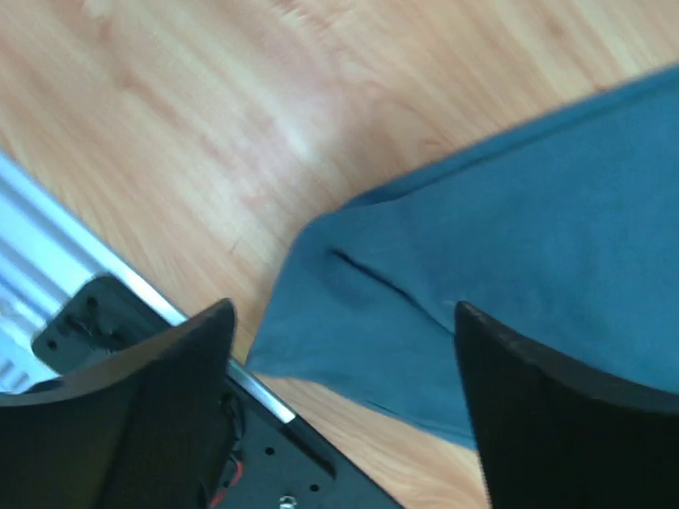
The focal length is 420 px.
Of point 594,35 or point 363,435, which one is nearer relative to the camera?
point 594,35

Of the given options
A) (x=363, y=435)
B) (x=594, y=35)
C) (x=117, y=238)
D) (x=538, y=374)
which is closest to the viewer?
(x=538, y=374)

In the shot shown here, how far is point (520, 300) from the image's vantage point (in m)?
0.238

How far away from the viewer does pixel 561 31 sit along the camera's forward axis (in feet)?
0.655

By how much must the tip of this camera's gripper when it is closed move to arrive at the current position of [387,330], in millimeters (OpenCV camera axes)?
(25, 22, 94)

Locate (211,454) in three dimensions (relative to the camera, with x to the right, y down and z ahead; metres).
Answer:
(-0.072, 0.105, 0.219)

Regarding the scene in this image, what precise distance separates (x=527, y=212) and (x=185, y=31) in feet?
0.655

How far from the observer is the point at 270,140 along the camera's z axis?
21.7 centimetres

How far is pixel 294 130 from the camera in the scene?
0.215 meters

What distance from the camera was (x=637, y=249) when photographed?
0.748 feet

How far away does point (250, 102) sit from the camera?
21.2 centimetres

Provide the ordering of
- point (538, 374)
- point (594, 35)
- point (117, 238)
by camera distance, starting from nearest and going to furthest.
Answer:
point (538, 374), point (594, 35), point (117, 238)

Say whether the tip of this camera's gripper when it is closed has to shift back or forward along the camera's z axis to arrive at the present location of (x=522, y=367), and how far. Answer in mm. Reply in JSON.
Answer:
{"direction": "back", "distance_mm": 57}

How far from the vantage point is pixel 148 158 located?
8.69 inches

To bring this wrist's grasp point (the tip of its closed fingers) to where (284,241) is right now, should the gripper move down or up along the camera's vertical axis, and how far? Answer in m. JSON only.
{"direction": "up", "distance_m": 0.030}

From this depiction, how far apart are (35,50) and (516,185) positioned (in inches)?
10.08

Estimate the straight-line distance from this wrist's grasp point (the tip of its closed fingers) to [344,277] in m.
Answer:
0.083

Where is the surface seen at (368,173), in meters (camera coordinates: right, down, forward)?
(0.012, -0.045, 0.221)

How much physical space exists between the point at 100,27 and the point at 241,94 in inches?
2.97

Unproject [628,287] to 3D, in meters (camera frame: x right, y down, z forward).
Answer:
(0.161, 0.017, 0.234)

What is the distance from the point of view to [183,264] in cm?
23.8

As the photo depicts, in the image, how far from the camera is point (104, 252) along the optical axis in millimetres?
235

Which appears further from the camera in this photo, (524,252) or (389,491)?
(389,491)

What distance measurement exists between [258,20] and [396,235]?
128 mm

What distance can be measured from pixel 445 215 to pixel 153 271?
169 mm

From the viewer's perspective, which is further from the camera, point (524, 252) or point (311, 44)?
point (524, 252)
